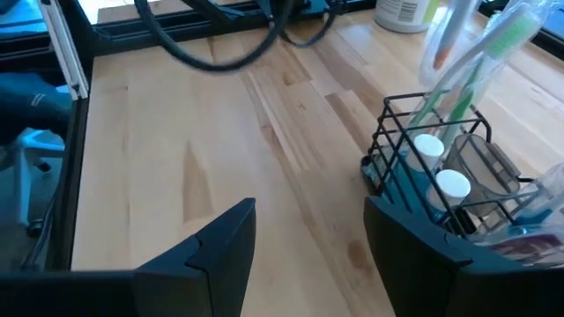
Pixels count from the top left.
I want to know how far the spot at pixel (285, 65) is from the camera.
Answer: 18 in.
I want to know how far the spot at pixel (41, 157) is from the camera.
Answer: 49 in.
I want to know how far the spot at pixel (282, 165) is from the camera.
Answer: 13 in.
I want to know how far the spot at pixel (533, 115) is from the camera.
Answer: 15 in.
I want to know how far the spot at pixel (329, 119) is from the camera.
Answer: 15 in.
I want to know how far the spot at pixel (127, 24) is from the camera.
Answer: 19 in.
